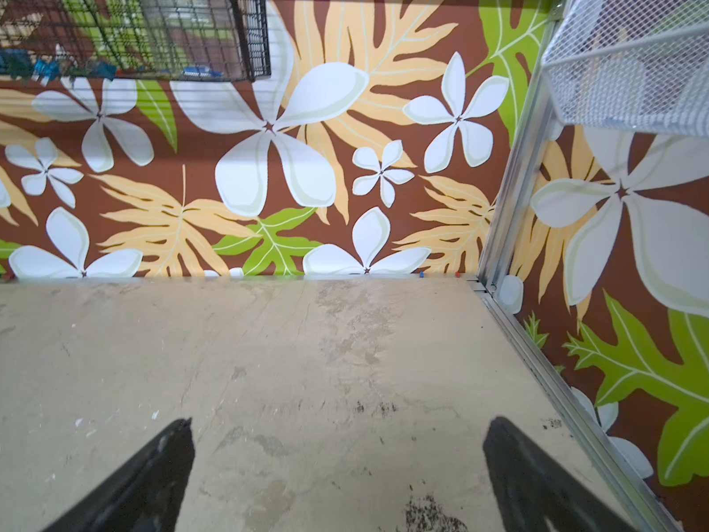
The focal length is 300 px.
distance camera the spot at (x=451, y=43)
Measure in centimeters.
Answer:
39.9
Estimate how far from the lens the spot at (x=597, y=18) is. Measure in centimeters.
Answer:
23.1
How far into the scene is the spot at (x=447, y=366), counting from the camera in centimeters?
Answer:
36.4
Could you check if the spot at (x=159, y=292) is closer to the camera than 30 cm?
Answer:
no
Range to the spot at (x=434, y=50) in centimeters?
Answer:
40.1
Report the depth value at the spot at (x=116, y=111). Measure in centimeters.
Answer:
39.2
